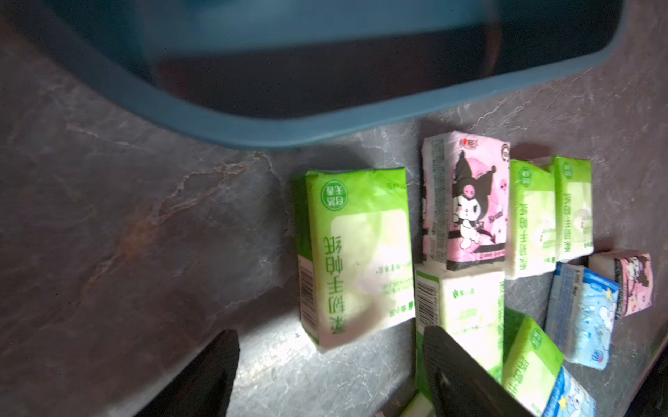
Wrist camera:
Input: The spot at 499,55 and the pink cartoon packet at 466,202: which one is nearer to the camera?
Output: The pink cartoon packet at 466,202.
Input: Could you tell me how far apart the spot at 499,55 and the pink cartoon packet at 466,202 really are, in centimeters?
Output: 11.7 cm.
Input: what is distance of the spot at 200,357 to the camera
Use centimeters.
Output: 7.6 cm.
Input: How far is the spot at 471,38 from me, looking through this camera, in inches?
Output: 6.5 in.
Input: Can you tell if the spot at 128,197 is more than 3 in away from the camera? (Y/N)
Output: Y.
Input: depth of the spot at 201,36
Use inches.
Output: 4.0 in.
